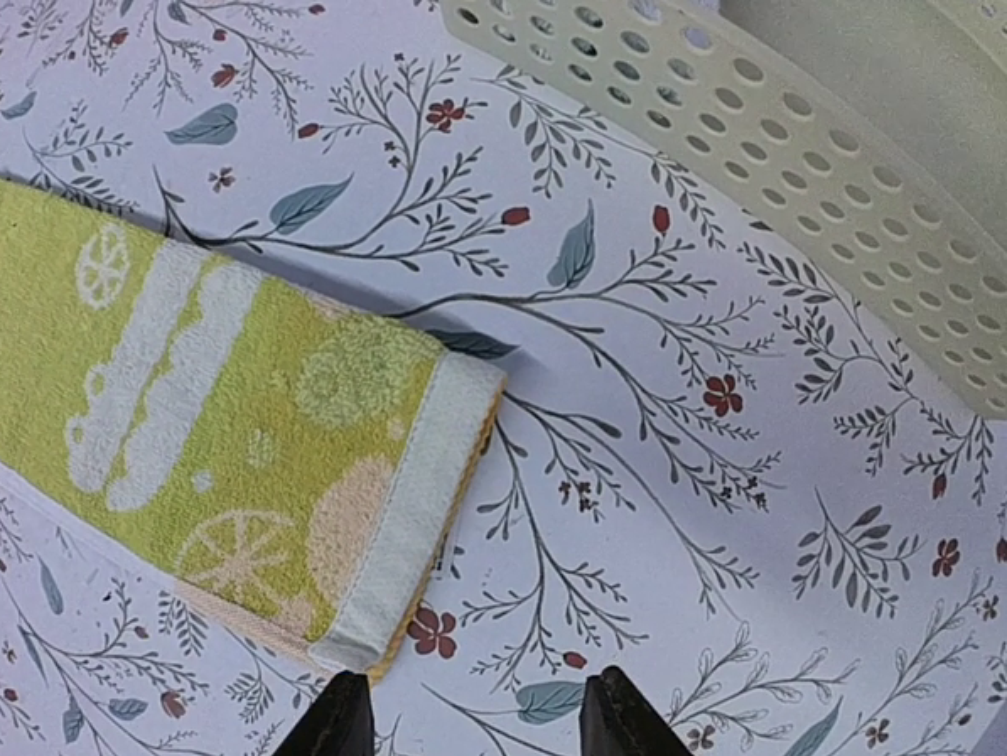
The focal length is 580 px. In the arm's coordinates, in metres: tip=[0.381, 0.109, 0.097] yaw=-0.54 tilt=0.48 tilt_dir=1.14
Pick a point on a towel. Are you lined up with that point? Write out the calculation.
Towel: at (270, 439)
Going straight down, the gripper lands at: (491, 570)
Error right in the image: about -0.073 m
Error up in the image: about 0.045 m
Image right, in the arm's axes = (cos(yaw), sin(yaw)) = (cos(-0.54), sin(-0.54)) = (0.858, -0.514)
Image up, in the arm's axes = (-sin(yaw), cos(yaw)) = (0.514, 0.858)
Move = error right * image right + error up * image up = -0.073 * (0.858, -0.514) + 0.045 * (0.514, 0.858) = (-0.040, 0.076) m
Target = tip + move = (0.381, 0.109) + (-0.040, 0.076) = (0.341, 0.185) m
Distance to move = sqrt((-0.040)^2 + 0.076^2) = 0.086 m
Lined up (within 0.02 m)? 0.086 >= 0.02, so no
